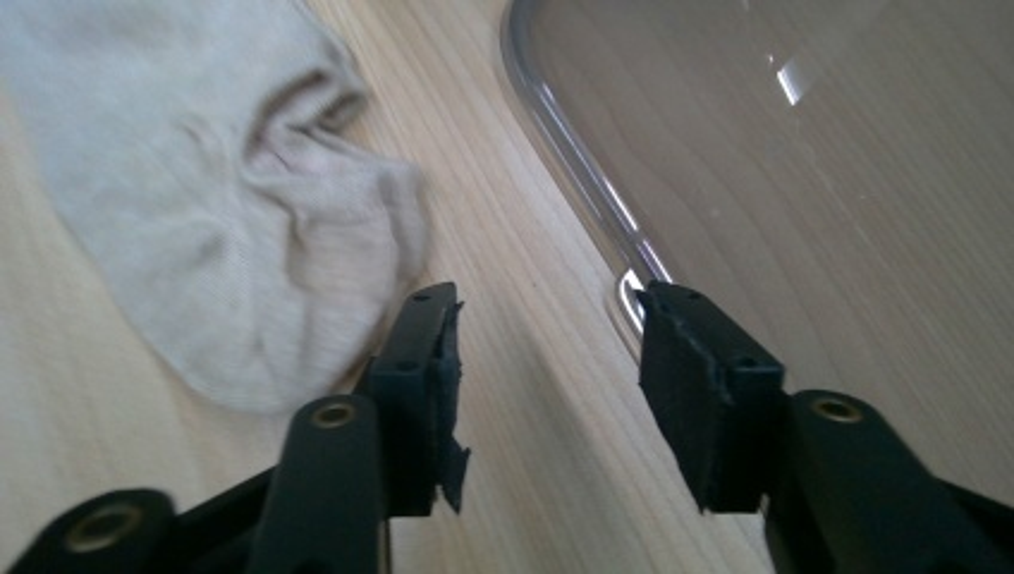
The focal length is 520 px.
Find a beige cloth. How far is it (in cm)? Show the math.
Pixel: (247, 228)
Edges: (82, 243), (362, 83)
Apparent size = sqrt((362 - 82)^2 + (243 - 83)^2) = 322 px
True size ≈ 9.1 cm
Depth = focal length * true size / apparent size = 520 * 9.1 / 322 = 14.7 cm
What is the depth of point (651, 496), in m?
0.136
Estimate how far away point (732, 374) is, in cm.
6.8
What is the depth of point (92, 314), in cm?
14.0
